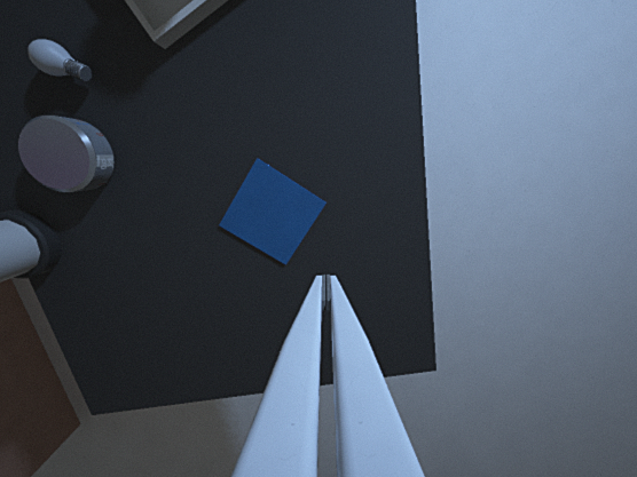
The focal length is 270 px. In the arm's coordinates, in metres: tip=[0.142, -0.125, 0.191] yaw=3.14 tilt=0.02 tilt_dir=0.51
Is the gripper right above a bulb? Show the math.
Bulb: pixel (56, 60)
Going straight down, the gripper lands at: (328, 210)
Offset right in the picture ≈ -0.289 m
Offset up in the picture ≈ 0.168 m
Picture right, in the arm's axes = (cos(yaw), sin(yaw)) = (cos(3.14), sin(3.14)) = (-1.000, 0.002)
Picture up, in the arm's axes = (-sin(yaw), cos(yaw)) = (-0.002, -1.000)
Move = offset right * picture right + offset up * picture up = -0.289 * (-1.000, 0.002) + 0.168 * (-0.002, -1.000) = (0.289, -0.169) m
Goal = tip + move = (0.142, -0.125) + (0.289, -0.169) = (0.431, -0.294) m
Length of the move = sqrt(0.289^2 + (-0.169)^2) = 0.335 m
Lined up (within 0.02 m)? 0.335 >= 0.02, so no
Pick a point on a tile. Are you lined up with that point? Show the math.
Tile: pixel (272, 212)
Going straight down, the gripper lands at: (328, 210)
Offset right in the picture ≈ -0.075 m
Offset up in the picture ≈ -0.002 m
Picture right, in the arm's axes = (cos(yaw), sin(yaw)) = (cos(3.14), sin(3.14)) = (-1.000, 0.002)
Picture up, in the arm's axes = (-sin(yaw), cos(yaw)) = (-0.002, -1.000)
Move = offset right * picture right + offset up * picture up = -0.075 * (-1.000, 0.002) + (-0.002) * (-0.002, -1.000) = (0.075, 0.002) m
Goal = tip + move = (0.142, -0.125) + (0.075, 0.002) = (0.217, -0.123) m
Length of the move = sqrt(0.075^2 + 0.002^2) = 0.075 m
Lined up (within 0.02 m)? 0.075 >= 0.02, so no
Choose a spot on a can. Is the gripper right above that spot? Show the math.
Can: pixel (65, 153)
Going straight down, the gripper lands at: (328, 210)
Offset right in the picture ≈ -0.296 m
Offset up in the picture ≈ 0.071 m
Picture right, in the arm's axes = (cos(yaw), sin(yaw)) = (cos(3.14), sin(3.14)) = (-1.000, 0.002)
Picture up, in the arm's axes = (-sin(yaw), cos(yaw)) = (-0.002, -1.000)
Move = offset right * picture right + offset up * picture up = -0.296 * (-1.000, 0.002) + 0.071 * (-0.002, -1.000) = (0.296, -0.072) m
Goal = tip + move = (0.142, -0.125) + (0.296, -0.072) = (0.438, -0.197) m
Length of the move = sqrt(0.296^2 + (-0.072)^2) = 0.305 m
Lined up (within 0.02 m)? 0.305 >= 0.02, so no
